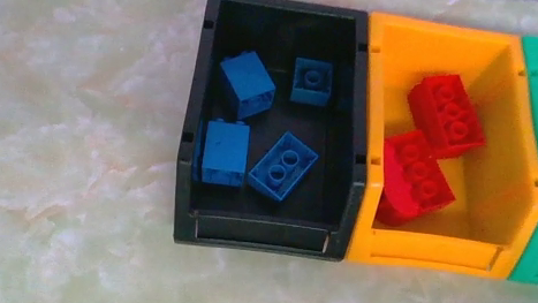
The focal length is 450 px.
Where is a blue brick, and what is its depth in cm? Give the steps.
Location: (287, 161)
Opposite edges: (261, 193), (301, 143)
Apparent span = √((301 − 261)² + (193 − 143)²) = 64 px
True span ≈ 5.1 cm
Distance = focal length × true span / apparent span = 450 × 5.1 / 64 = 35.9 cm
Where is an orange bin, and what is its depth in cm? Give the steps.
Location: (444, 244)
Opposite edges: (443, 269), (466, 29)
Apparent span = √((466 − 443)² + (269 − 29)²) = 241 px
True span ≈ 18.1 cm
Distance = focal length × true span / apparent span = 450 × 18.1 / 241 = 33.8 cm
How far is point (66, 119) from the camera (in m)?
0.367
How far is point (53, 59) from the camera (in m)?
0.386
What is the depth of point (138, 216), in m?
0.345
